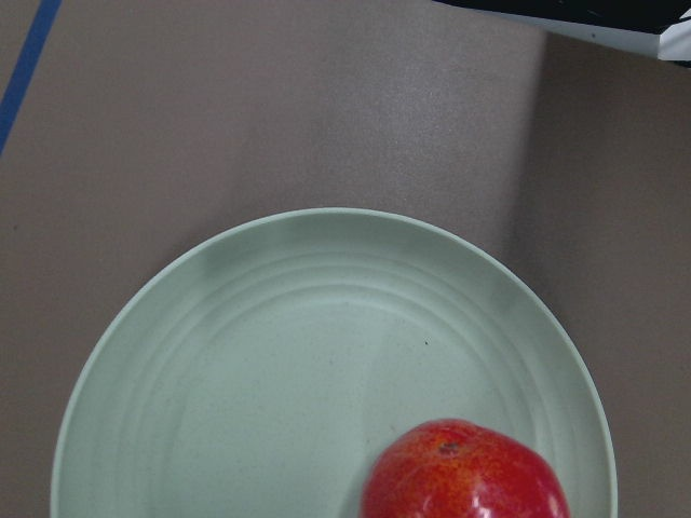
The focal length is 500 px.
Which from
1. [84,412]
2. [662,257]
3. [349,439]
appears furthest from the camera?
[662,257]

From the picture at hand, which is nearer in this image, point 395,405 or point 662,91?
point 395,405

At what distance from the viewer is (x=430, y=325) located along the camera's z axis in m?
0.233

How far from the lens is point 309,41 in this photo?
0.261m

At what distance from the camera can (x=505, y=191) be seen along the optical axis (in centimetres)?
25.3

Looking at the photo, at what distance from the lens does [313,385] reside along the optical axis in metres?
0.228

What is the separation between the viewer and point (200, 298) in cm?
22.2

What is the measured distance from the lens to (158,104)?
253mm

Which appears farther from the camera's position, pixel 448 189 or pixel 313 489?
pixel 448 189

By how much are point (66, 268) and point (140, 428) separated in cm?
8.7

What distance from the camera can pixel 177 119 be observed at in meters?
0.253

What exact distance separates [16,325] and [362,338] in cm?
16.4

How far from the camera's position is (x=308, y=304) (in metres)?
0.233

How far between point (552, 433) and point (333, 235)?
132mm

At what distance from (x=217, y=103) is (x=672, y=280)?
0.247 metres

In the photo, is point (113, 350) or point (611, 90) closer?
point (113, 350)

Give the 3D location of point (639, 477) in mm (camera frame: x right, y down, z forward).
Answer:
(139, 104, 234)

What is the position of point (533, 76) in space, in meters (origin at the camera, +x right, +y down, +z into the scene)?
(0.099, -0.096, 0.263)

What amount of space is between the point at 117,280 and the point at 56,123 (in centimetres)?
8.7

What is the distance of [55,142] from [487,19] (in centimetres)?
23.3

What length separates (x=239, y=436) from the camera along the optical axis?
0.223 meters

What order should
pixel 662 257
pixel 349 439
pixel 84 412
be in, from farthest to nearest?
1. pixel 662 257
2. pixel 349 439
3. pixel 84 412

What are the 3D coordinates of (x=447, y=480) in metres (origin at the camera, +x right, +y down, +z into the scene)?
(0.035, 0.076, 0.169)
